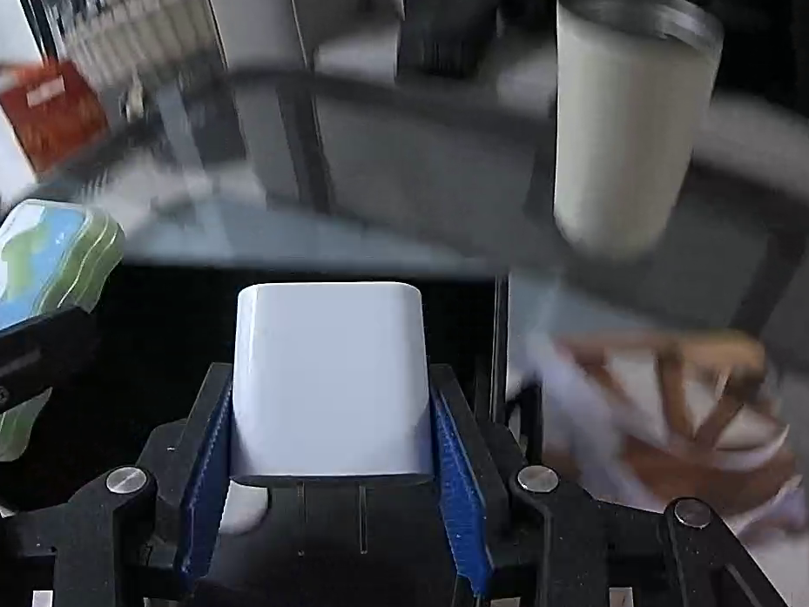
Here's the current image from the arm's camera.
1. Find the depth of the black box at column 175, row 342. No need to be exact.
Somewhere near 24 centimetres.
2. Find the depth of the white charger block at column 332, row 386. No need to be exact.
Somewhere near 10 centimetres.
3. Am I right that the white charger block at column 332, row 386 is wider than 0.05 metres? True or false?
False.
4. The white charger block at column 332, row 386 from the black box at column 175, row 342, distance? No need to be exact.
Best guess: 15 centimetres.
